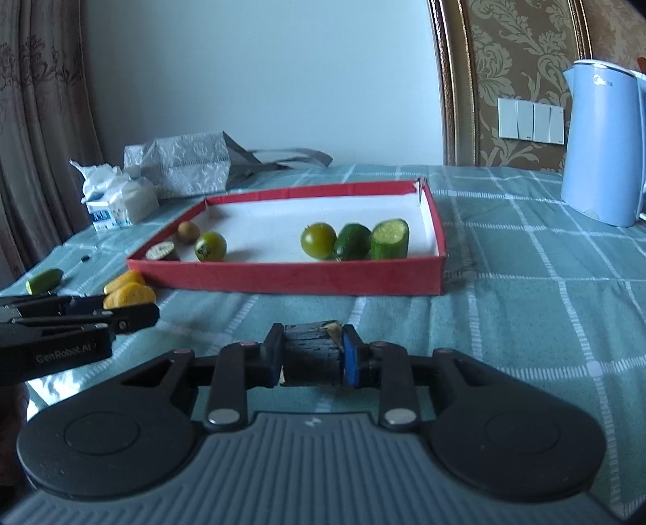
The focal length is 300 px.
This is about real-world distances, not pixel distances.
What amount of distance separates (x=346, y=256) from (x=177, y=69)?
0.887 meters

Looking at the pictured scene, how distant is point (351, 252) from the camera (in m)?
0.262

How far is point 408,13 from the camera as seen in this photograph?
50.6cm

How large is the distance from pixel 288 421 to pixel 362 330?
15.3cm

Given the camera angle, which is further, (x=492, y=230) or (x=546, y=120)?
(x=546, y=120)

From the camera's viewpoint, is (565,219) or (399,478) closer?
(399,478)

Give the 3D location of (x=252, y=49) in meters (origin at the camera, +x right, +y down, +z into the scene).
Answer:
(-0.160, -0.563, 0.667)

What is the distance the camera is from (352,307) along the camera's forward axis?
0.739 ft

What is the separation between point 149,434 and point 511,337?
0.683 feet

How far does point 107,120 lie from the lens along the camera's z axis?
2.979ft

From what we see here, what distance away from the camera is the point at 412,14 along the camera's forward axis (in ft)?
1.650

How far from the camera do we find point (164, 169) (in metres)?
0.560

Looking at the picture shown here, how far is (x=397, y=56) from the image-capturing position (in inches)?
22.68

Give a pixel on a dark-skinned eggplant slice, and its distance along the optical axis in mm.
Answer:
[311,355], 121 mm

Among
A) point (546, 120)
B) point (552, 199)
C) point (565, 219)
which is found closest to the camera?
point (565, 219)

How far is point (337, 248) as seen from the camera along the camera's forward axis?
0.872 ft

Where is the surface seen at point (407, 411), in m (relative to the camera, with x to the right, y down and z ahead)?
(0.021, 0.034, 0.058)

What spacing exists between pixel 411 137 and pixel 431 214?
47.5 cm
